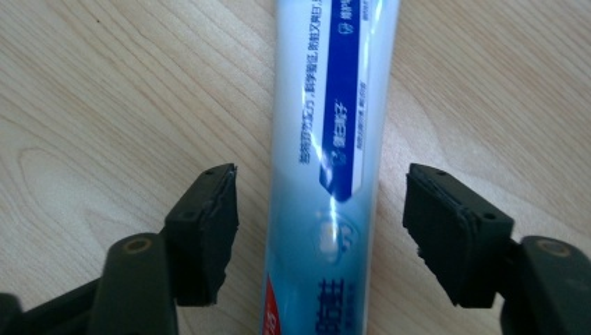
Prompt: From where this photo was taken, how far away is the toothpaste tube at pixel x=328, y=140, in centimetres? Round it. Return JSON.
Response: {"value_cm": 10}

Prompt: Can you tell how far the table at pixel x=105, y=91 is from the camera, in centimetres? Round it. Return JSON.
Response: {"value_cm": 14}

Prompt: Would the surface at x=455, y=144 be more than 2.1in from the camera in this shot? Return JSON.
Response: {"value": true}

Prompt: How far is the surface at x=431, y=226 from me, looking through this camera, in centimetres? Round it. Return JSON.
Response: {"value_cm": 8}

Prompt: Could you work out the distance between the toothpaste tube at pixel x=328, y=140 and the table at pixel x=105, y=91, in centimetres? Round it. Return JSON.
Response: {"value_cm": 11}

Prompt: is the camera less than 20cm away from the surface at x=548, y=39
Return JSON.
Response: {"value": true}

